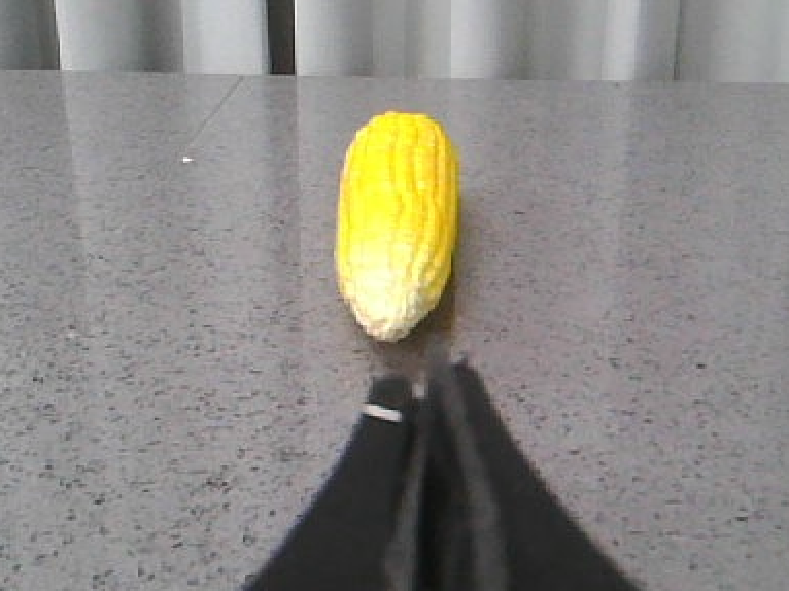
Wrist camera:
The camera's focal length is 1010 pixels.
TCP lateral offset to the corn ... Left by 1 cm
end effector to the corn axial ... 24 cm
